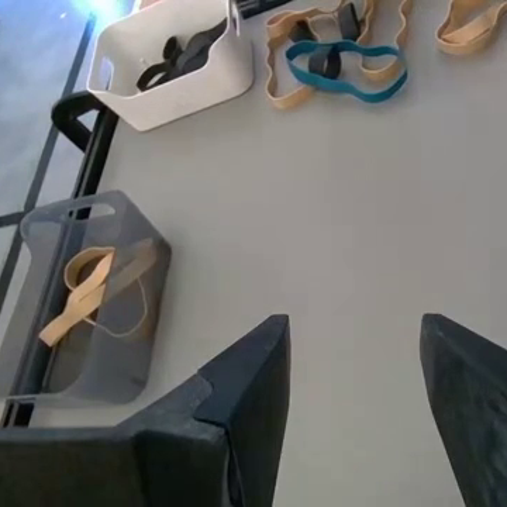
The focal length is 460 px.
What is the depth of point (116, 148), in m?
0.61
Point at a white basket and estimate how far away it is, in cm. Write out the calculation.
Position in the image: (131, 41)
Edges: (89, 90), (240, 32)
Size in pixels = √((240 - 89)² + (90 - 32)²) = 162 px
Real size ≈ 20.3 cm
Distance = focal length · real size / size in pixels = 460 · 20.3 / 162 = 57.6 cm
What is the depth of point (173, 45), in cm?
60.9
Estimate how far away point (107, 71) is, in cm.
59.5
